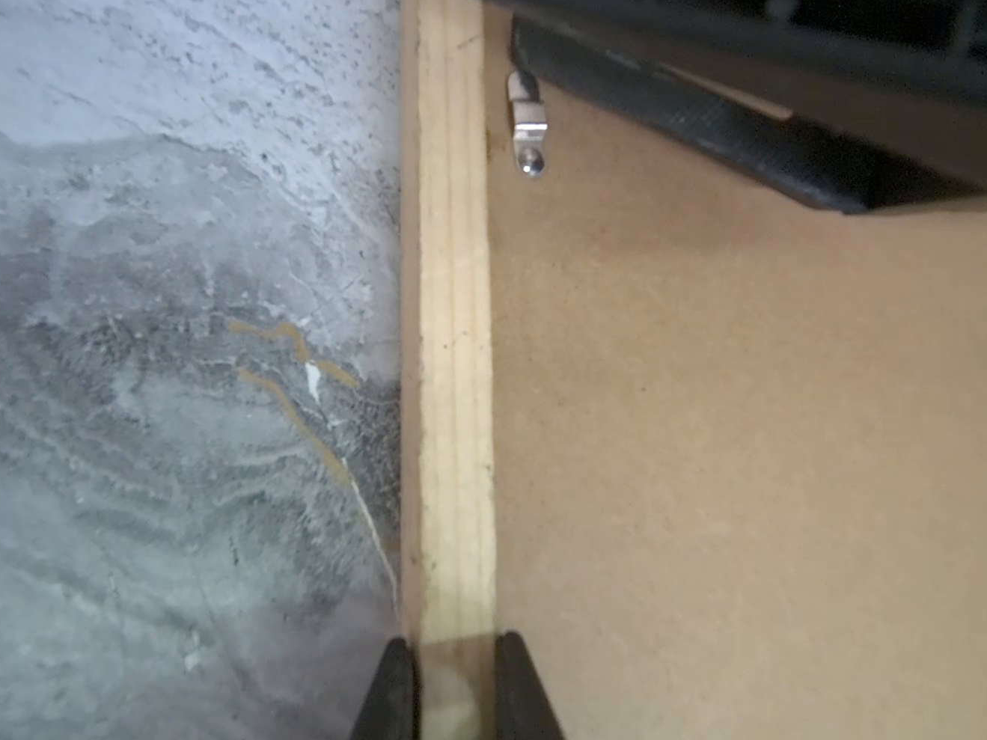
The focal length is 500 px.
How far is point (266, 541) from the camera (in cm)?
10.1
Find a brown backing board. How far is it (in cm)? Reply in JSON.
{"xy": [839, 433], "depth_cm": 12.0}
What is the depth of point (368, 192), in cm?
11.4
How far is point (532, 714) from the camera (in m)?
0.073
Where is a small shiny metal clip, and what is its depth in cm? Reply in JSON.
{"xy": [530, 115], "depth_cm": 11.2}
